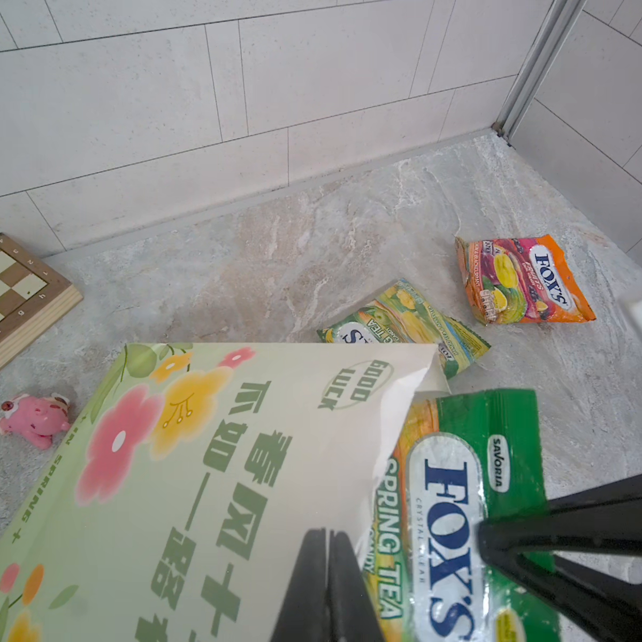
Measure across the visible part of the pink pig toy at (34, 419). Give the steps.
Real size: about 4.4 cm
Edges: (34, 396), (34, 445)
Apparent size = 445 - 396 = 49 px
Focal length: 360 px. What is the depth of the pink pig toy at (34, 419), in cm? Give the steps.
Depth = focal length * real size / apparent size = 360 * 4.4 / 49 = 32.3 cm
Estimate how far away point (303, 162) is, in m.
0.567
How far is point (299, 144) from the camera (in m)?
0.539
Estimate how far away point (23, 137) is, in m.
0.374
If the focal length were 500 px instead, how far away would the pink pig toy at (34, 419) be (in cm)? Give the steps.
Depth = focal length * real size / apparent size = 500 * 4.4 / 49 = 44.9 cm
